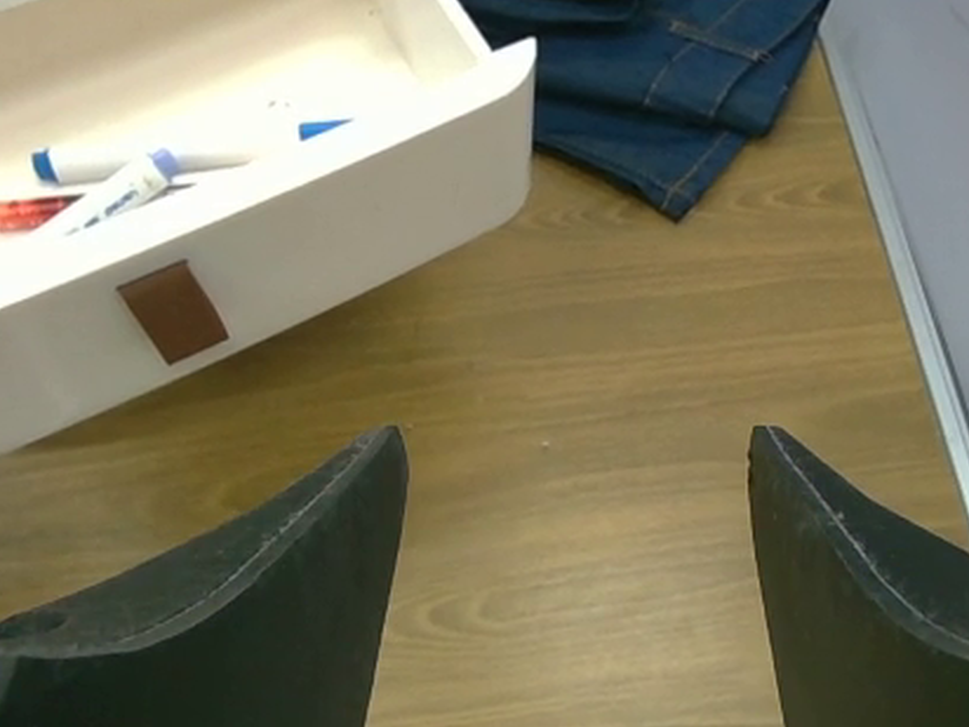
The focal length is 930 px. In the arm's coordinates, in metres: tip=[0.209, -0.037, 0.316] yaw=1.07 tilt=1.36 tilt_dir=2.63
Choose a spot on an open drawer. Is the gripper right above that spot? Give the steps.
Open drawer: pixel (370, 194)
Spot straight below the gripper: (552, 686)
Error right in the picture ≈ -0.062 m
Error up in the picture ≈ 0.120 m
Picture right, in the arm's axes = (cos(yaw), sin(yaw)) = (cos(1.07), sin(1.07)) = (0.480, 0.877)
Picture up, in the arm's axes = (-sin(yaw), cos(yaw)) = (-0.877, 0.480)
Move = error right · picture right + error up · picture up = -0.062 · (0.480, 0.877) + 0.120 · (-0.877, 0.480) = (-0.135, 0.003) m
Goal = tip + move = (0.209, -0.037) + (-0.135, 0.003) = (0.074, -0.034) m
Distance to move = √((-0.135)² + 0.003²) = 0.135 m
Lined up (within 0.02 m)? 0.135 ≥ 0.02, so no
